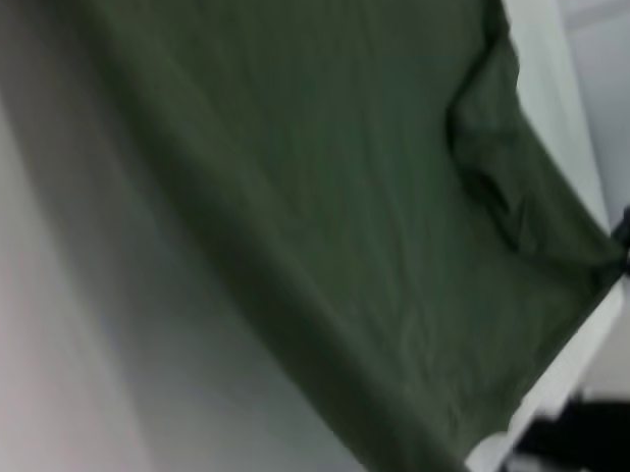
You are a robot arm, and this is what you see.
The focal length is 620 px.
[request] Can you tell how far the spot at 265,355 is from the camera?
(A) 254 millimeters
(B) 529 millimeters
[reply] A
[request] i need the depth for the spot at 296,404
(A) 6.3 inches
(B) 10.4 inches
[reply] B
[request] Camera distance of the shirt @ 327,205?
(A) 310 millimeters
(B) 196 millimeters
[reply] A
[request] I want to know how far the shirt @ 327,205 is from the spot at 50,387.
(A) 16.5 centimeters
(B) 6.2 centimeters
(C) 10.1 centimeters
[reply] A
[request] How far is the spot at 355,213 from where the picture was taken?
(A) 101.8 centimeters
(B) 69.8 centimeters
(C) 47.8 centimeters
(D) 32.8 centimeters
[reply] D
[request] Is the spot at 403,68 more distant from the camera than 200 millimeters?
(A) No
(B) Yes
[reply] B
